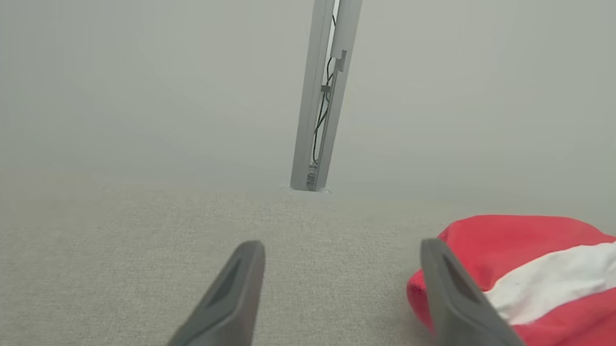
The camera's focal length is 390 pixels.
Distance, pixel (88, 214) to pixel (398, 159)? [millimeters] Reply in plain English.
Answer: They're about 559 millimetres apart.
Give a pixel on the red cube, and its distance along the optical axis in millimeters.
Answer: I can't answer that: there isn't a red cube in the photo.
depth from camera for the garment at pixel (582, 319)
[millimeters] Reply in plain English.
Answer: It's roughly 206 millimetres from the lens.
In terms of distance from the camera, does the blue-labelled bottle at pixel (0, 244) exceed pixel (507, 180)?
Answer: I can't spot any blue-labelled bottle.
